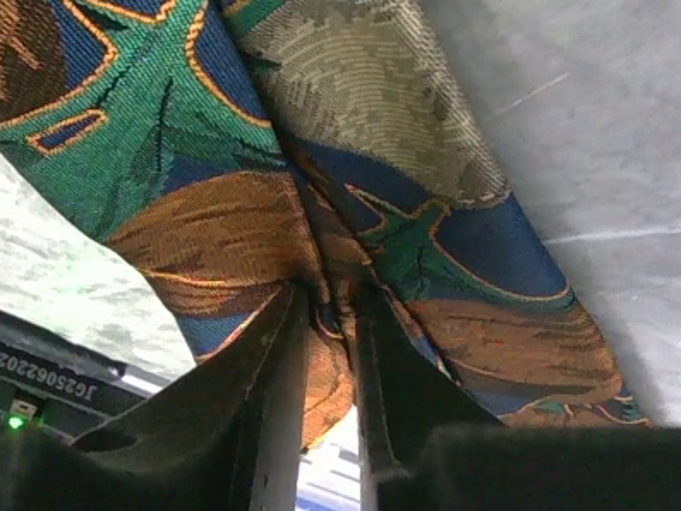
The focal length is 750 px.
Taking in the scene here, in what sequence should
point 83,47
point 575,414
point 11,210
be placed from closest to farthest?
point 83,47
point 11,210
point 575,414

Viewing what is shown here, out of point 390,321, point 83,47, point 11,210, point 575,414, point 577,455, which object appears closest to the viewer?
point 577,455

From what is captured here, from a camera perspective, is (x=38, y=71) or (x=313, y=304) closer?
(x=38, y=71)

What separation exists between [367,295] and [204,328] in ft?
0.119

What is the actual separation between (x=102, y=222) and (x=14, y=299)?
0.086 metres

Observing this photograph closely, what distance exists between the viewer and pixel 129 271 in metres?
0.165

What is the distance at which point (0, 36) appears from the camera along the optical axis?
0.091m

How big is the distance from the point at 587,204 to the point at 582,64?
0.031 m

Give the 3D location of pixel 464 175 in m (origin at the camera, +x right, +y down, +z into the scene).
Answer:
(0.018, -0.012, 0.107)

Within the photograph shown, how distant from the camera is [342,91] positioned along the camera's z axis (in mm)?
97

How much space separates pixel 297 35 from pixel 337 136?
0.018m

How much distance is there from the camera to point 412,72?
0.092 m

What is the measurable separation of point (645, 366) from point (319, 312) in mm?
75

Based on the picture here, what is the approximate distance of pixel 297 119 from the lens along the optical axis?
10.2cm

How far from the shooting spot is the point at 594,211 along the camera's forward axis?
116mm

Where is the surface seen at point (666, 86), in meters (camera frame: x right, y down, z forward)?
(0.041, -0.021, 0.090)

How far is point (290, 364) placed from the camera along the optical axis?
10.0 cm

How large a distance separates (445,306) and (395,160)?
0.130 feet

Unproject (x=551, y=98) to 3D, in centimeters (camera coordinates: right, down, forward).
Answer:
(2.8, -2.1, 9.5)

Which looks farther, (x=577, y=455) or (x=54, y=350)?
(x=54, y=350)

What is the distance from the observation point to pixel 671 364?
0.523ft

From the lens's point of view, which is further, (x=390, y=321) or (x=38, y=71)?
(x=390, y=321)

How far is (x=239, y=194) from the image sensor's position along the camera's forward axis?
11.4 cm
